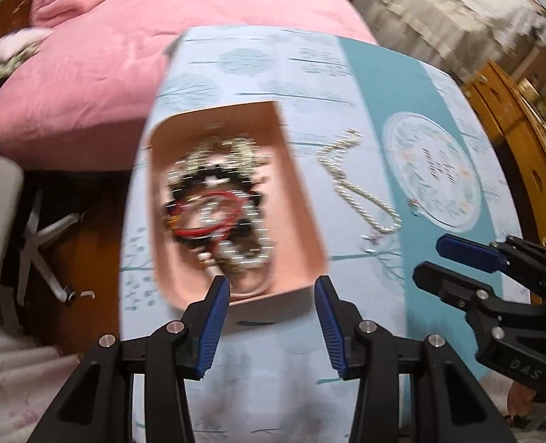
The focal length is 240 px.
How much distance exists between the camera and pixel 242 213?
188mm

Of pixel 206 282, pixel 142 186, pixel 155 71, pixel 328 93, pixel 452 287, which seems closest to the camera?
pixel 452 287

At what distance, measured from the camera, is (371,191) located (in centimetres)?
25.4

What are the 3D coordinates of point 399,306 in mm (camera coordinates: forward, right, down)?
(214, 132, 90)

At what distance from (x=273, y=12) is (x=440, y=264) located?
2.993 feet

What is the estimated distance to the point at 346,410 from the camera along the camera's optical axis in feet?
0.567

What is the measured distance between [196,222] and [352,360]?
0.184 metres

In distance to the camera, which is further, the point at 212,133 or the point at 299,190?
the point at 212,133

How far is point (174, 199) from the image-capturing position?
208 mm

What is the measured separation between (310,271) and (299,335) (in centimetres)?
6.0

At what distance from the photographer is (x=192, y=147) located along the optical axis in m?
0.234

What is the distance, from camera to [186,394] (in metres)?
0.163

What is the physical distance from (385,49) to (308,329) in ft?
1.864

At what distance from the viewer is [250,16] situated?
0.588 m

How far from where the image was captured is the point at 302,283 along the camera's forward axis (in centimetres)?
20.8

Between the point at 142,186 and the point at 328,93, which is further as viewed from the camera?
the point at 328,93

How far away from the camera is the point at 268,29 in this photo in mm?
355

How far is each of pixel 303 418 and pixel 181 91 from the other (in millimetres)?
405

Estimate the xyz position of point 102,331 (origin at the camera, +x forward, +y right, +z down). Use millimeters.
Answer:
(691, -674, 440)

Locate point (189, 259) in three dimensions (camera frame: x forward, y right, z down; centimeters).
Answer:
(20.4, -7.5, 3.4)

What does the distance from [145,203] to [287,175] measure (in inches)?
5.70

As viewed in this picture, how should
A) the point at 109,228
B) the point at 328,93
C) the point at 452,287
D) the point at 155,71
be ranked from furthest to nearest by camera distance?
the point at 109,228 > the point at 155,71 > the point at 328,93 > the point at 452,287
